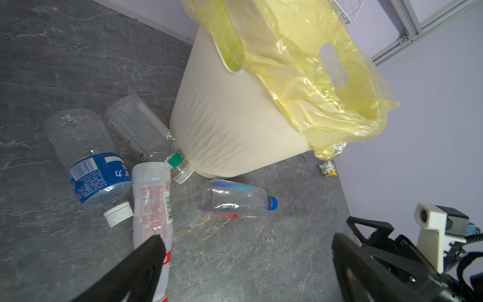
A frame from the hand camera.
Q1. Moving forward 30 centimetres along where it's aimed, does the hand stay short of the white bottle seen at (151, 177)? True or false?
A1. False

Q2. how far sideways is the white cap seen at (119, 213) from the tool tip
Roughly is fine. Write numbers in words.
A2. Seventeen centimetres left

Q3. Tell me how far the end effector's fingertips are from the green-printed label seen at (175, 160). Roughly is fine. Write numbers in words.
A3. Twenty-five centimetres

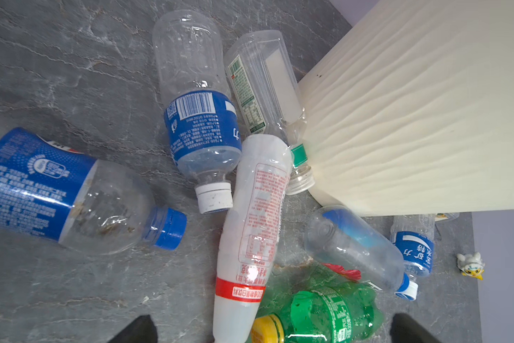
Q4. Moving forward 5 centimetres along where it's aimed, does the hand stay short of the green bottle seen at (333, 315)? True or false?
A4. True

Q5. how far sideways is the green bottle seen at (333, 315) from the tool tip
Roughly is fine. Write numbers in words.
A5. Seven centimetres right

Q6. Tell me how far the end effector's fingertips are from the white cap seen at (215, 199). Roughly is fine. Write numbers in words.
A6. Thirteen centimetres

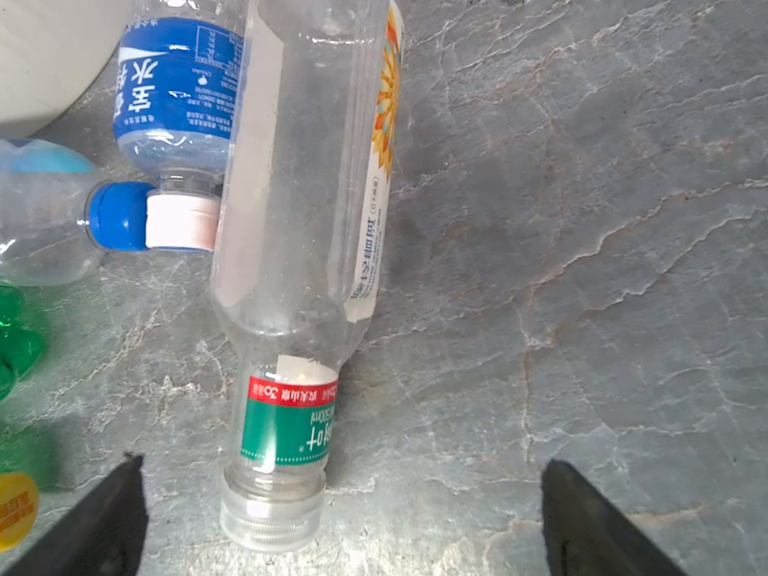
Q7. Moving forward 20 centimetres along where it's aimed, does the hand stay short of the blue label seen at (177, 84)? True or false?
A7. False

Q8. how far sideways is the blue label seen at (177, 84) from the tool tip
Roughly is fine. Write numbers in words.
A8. Six centimetres left

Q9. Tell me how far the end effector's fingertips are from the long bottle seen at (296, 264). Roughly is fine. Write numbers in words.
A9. Eight centimetres

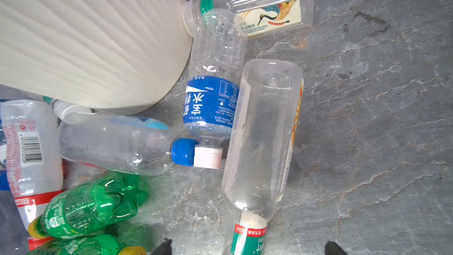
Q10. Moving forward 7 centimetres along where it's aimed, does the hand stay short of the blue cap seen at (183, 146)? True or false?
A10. True

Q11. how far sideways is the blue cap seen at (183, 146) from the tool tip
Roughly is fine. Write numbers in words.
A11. Seven centimetres left

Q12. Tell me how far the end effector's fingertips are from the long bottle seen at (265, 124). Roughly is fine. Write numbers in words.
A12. Ten centimetres

